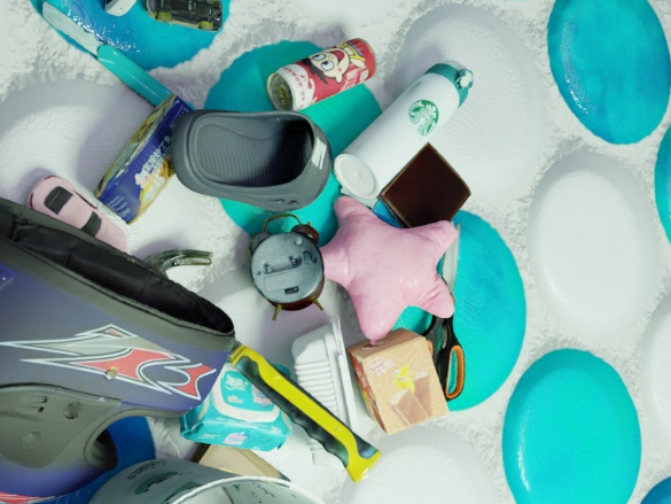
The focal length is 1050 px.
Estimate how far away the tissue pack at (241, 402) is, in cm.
113.2
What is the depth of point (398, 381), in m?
1.19
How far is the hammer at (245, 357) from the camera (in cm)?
110.0
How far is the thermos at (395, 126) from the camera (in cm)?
129.2
